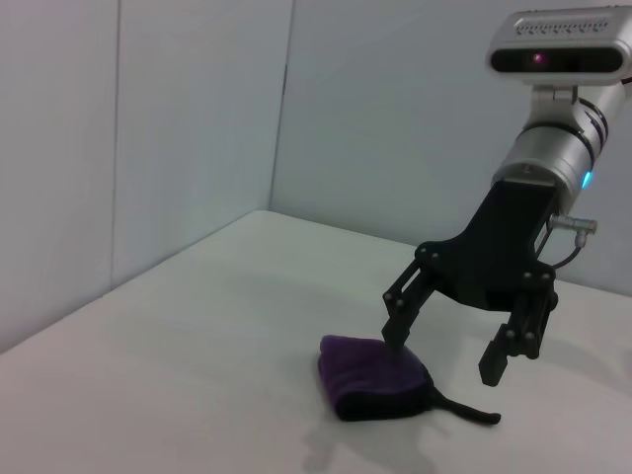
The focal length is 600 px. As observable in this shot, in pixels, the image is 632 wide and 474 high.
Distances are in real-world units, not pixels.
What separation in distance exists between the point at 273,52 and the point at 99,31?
36.4cm

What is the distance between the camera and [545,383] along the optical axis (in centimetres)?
58.8

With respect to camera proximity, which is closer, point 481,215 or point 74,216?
point 481,215

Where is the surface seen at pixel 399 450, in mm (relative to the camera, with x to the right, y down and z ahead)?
(69, 161, 462)

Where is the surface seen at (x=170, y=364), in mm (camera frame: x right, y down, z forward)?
(-121, 109, 525)

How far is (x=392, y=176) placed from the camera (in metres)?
0.90

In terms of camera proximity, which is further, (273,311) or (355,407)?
(273,311)

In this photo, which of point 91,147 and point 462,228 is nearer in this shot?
point 91,147

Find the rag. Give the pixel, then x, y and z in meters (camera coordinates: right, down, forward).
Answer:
[367, 376], at (0.049, 0.115, 0.507)

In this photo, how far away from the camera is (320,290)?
71.1cm

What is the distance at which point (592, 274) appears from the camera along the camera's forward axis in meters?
0.85

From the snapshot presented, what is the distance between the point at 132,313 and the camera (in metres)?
0.60

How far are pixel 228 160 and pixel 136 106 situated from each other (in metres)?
0.23

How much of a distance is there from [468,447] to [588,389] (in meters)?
0.18

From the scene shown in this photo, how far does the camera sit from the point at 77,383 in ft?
1.58

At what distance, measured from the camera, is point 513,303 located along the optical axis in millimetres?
393

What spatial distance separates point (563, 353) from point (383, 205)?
1.169 ft

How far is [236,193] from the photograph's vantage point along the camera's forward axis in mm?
862
